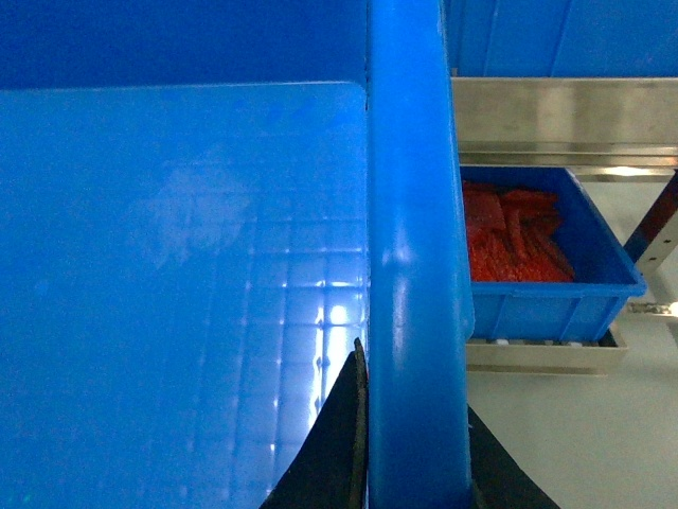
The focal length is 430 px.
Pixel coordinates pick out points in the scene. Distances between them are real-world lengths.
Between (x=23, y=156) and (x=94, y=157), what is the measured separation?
0.050m

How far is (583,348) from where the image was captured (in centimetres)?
89.9

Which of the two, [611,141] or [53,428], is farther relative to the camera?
[611,141]

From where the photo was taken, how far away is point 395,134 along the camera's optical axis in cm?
8.3

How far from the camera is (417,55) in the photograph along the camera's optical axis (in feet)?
0.293

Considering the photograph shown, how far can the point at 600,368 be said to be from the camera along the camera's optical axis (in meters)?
0.930

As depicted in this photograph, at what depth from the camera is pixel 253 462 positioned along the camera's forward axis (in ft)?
0.682

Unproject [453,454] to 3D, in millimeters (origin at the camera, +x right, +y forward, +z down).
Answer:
(16, 64, 29)

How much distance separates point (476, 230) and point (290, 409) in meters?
0.848

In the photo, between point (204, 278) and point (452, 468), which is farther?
point (204, 278)

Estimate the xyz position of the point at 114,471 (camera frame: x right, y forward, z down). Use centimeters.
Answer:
(-11.7, 21.2, 10.6)

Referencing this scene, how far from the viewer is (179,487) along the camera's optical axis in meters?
0.205

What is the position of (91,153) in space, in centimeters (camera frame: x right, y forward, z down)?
(-17.0, 28.1, -7.3)

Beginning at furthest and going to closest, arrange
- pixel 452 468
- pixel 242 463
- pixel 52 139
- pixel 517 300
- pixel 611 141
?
pixel 517 300 → pixel 611 141 → pixel 52 139 → pixel 242 463 → pixel 452 468

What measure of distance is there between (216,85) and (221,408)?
8.44 inches

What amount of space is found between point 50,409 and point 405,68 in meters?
0.252

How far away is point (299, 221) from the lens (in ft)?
0.845

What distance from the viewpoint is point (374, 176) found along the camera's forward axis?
82 millimetres

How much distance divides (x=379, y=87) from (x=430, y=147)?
0.018 metres

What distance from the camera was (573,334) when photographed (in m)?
0.896

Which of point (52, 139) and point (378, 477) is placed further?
point (52, 139)

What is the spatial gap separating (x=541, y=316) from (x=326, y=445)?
0.890 meters

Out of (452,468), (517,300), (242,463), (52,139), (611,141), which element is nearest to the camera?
(452,468)
